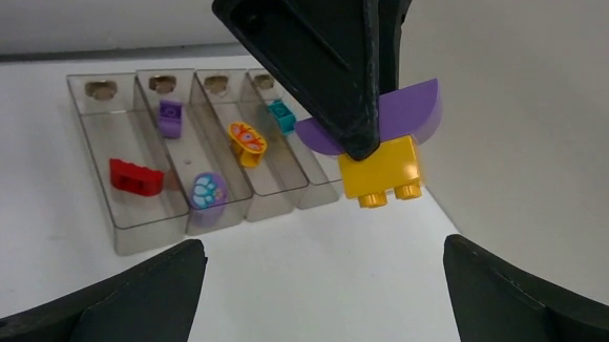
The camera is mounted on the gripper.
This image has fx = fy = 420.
If the arm drove the camera straight at either of the small yellow lego @ [393, 168] or the chunkier purple plastic brick @ [208, 192] at the same speed, which would leave more time to stop before impact? the chunkier purple plastic brick
If you edit the photo so the small yellow lego @ [393, 168] and the chunkier purple plastic brick @ [208, 192] trade places, would the small yellow lego @ [393, 168] then be on the right or left of the chunkier purple plastic brick @ [208, 192]? left
To slide the small yellow lego @ [393, 168] away from the chunkier purple plastic brick @ [208, 192], which way should I push it, right or left, from the camera's view? right
